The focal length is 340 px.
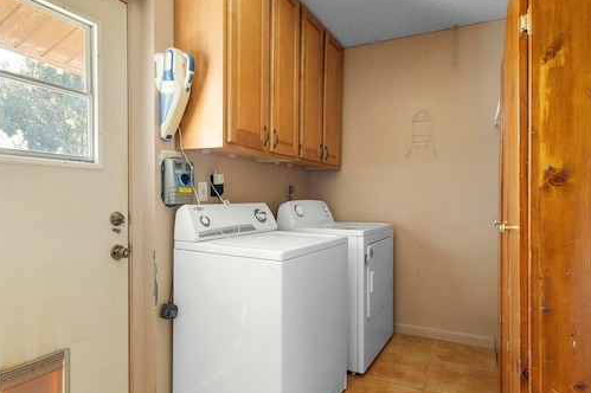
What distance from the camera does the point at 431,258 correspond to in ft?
8.57

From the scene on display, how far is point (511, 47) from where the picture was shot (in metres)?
1.06

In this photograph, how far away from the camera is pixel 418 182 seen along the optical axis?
267cm

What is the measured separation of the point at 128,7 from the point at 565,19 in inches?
67.2

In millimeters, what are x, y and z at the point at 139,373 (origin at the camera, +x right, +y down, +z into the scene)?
(-742, 851, 1665)

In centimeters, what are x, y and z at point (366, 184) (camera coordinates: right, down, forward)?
(62, -10, 288)

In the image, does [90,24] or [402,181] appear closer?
[90,24]

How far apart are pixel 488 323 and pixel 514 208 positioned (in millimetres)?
1945

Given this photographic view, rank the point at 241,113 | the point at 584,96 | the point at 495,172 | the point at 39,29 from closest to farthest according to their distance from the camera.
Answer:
the point at 584,96
the point at 39,29
the point at 241,113
the point at 495,172

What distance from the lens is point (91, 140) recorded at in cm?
152

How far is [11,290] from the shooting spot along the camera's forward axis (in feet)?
4.11

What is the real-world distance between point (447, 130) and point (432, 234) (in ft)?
2.67

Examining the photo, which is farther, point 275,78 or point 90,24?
point 275,78

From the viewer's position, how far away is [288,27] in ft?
7.09

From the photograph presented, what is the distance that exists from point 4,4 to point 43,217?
747 mm

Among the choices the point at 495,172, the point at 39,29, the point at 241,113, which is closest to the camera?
the point at 39,29

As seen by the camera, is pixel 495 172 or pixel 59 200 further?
pixel 495 172

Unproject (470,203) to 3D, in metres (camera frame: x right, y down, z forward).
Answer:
(1.32, 0.05, 2.48)

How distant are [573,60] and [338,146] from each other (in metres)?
2.16

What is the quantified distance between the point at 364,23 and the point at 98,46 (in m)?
1.79

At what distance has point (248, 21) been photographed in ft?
5.87

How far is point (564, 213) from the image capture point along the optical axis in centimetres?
76

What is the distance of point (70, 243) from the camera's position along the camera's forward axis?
1425 mm
